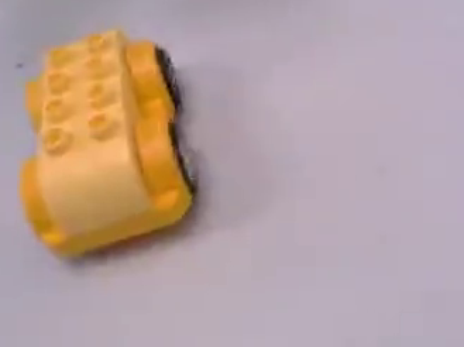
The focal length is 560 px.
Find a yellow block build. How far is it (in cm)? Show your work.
Pixel: (109, 178)
Opposite edges: (37, 152), (176, 128)
Span in pixels = √((176 - 37)² + (152 - 128)²) = 141 px
True span ≈ 5.0 cm
Depth = focal length · true span / span in pixels = 560 · 5.0 / 141 = 19.9 cm
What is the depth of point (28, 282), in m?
0.207
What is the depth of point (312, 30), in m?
0.258
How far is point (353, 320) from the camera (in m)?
0.168
